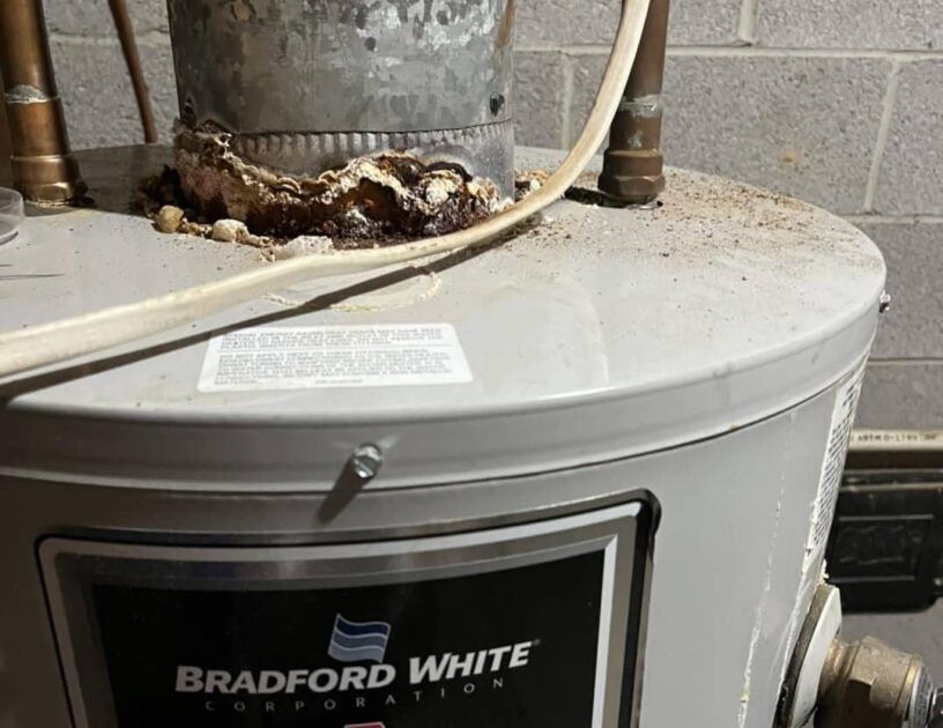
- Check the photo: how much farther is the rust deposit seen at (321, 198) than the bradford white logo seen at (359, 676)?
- 95 mm
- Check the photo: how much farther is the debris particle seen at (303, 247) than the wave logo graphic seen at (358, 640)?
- 84 mm
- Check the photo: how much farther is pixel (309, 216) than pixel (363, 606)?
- 106 mm
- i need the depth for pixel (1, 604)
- 410 mm
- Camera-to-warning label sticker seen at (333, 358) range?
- 405 mm
